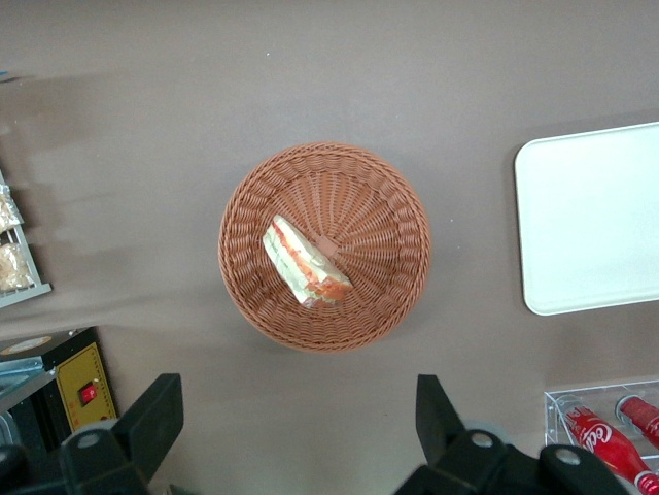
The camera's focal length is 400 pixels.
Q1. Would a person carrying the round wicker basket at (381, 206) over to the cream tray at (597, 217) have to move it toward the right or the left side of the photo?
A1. Right.

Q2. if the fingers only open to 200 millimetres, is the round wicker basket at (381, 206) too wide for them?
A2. Yes.

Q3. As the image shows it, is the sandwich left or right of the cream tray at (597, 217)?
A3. Left.

